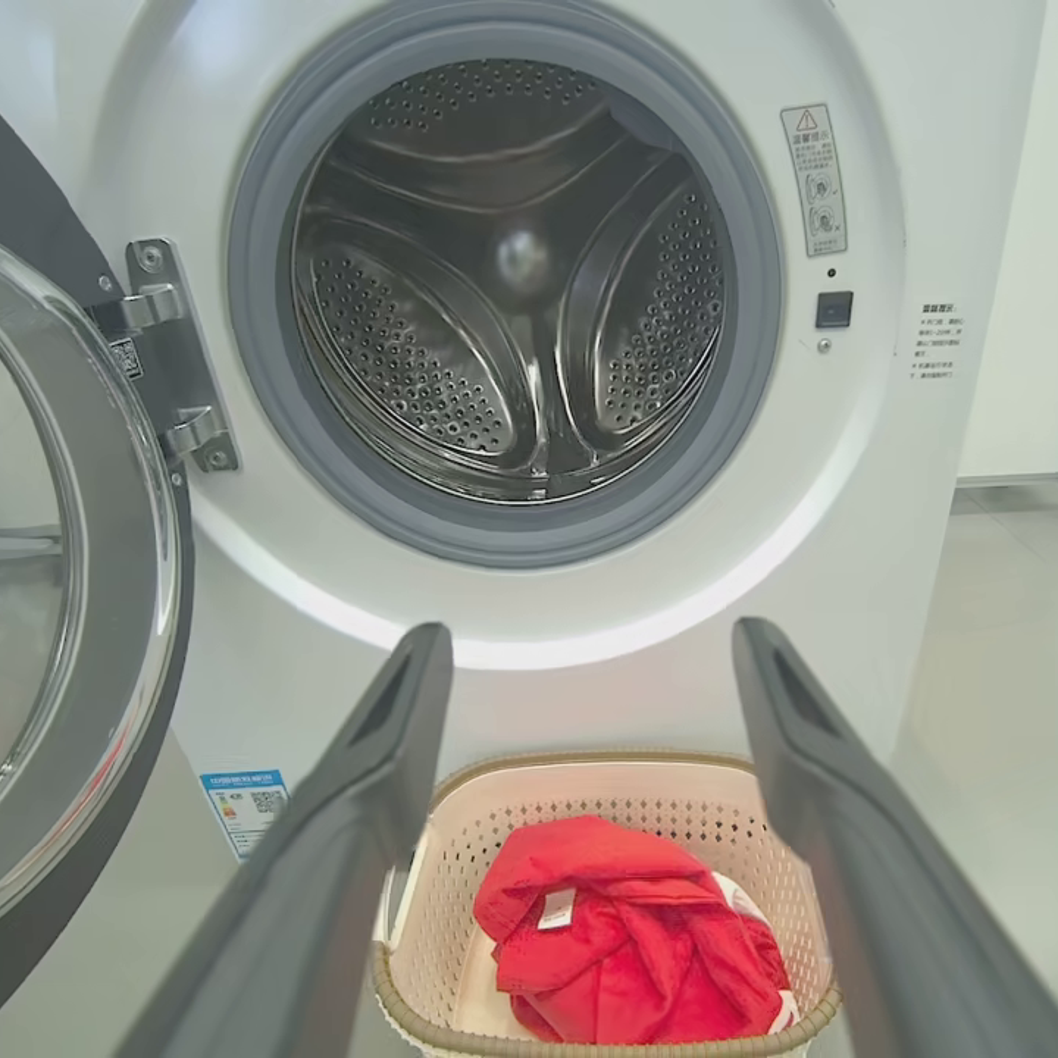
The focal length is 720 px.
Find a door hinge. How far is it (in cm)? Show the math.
Position in the image: (144, 321)
Endpoints: (126, 259), (186, 456)
Size in pixels = √((186 − 126)² + (456 − 259)²) = 206 px
True size ≈ 11.5 cm
Depth = focal length × true size ÷ size in pixels = 720 × 11.5 ÷ 206 = 40.2 cm
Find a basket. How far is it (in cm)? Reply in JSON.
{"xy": [673, 795], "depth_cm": 55.9}
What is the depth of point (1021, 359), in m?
1.06
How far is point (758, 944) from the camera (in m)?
0.48
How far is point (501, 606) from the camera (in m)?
0.56
